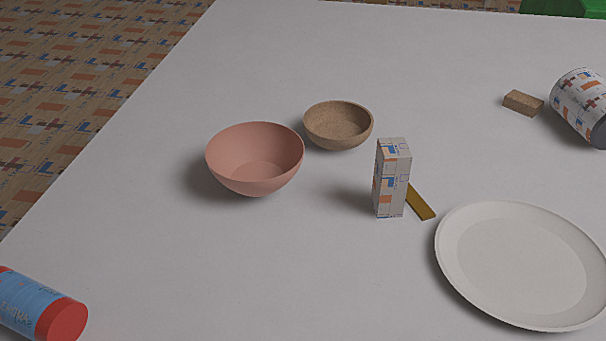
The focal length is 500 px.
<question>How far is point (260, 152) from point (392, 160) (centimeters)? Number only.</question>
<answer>20.2</answer>
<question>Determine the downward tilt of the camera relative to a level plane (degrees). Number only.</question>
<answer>40</answer>
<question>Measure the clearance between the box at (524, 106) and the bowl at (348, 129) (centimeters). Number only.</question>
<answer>22.7</answer>
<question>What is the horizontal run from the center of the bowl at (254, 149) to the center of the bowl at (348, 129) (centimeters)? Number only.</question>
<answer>14.6</answer>
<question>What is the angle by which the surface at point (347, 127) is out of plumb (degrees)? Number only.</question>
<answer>90</answer>
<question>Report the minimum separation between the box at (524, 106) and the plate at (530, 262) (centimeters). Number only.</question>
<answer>21.1</answer>
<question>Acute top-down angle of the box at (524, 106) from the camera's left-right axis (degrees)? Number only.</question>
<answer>46</answer>
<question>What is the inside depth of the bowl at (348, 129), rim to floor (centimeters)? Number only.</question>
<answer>2.5</answer>
